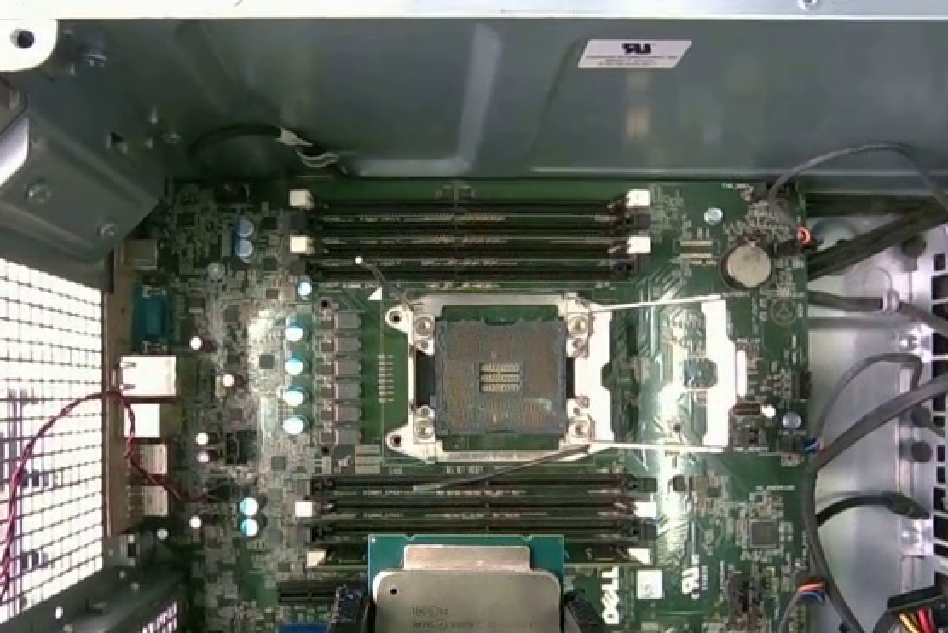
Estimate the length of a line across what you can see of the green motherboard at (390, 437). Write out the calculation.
Real span ≈ 28.3 cm
Opposite edges: (161, 434), (808, 443)
Apparent span = √((808 − 161)² + (443 − 434)²) = 647 px
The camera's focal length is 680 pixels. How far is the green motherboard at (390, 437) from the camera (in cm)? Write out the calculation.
Depth = focal length × real span ÷ apparent span = 680 × 28.3 ÷ 647 = 29.7 cm
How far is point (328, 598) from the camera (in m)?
0.300
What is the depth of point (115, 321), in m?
0.281
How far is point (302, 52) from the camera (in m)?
0.206
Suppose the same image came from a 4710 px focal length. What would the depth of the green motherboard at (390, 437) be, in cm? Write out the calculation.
Depth = focal length × real span ÷ apparent span = 4710 × 28.3 ÷ 647 = 206.0 cm
